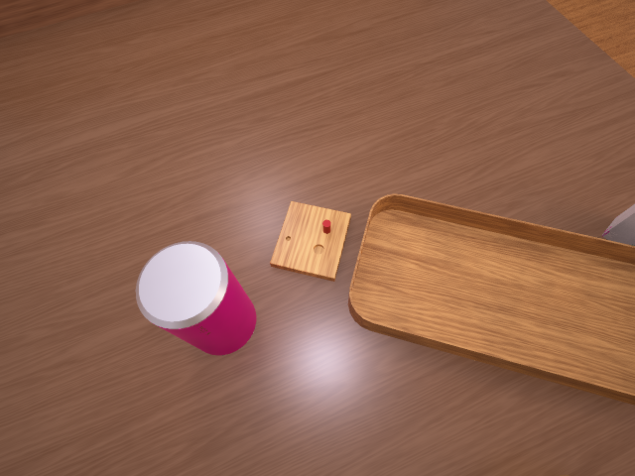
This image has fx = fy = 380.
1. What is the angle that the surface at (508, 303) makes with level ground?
Approx. 0°
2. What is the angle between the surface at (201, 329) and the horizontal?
Approx. 90°
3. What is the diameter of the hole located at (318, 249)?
Approx. 1 centimeter
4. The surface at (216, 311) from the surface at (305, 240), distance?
Approx. 16 centimeters
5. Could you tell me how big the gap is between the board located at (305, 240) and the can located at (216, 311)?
Approx. 4 centimeters
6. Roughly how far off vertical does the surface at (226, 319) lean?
Approx. 0°
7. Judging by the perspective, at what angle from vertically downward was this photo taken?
Approx. 26°
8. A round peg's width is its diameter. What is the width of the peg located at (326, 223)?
Approx. 1 centimeter
